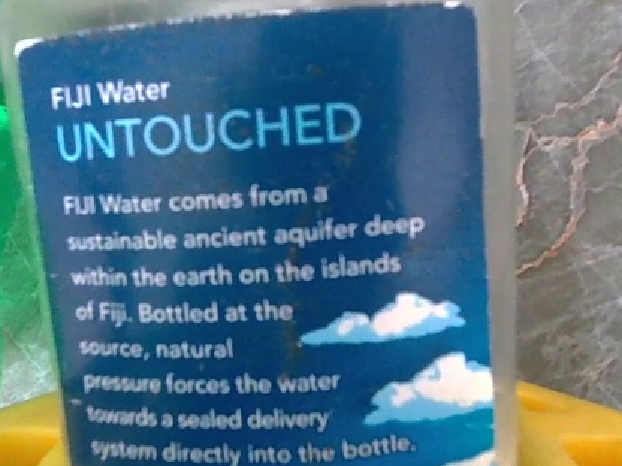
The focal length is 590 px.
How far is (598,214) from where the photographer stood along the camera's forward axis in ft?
0.314

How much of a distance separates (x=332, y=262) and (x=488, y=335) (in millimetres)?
17

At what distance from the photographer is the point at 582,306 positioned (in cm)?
9.9

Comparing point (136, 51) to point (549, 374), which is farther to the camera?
point (549, 374)

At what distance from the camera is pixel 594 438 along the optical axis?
0.238 feet

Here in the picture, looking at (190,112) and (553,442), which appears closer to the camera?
(190,112)

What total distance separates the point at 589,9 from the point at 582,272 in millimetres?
43

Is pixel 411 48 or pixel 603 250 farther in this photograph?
pixel 603 250

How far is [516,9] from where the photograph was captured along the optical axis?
9.2cm

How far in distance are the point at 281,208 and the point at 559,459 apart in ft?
0.145

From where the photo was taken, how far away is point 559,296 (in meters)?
0.100

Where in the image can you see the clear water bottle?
(281, 262)

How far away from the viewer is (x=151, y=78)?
5.0 centimetres

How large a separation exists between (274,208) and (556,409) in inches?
2.07

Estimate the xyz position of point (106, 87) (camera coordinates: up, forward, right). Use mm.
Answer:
(13, 51, -18)

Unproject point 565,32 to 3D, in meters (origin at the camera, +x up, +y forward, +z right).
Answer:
(0.032, 0.091, 0.041)

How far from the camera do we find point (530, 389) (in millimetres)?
86

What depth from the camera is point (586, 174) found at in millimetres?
95
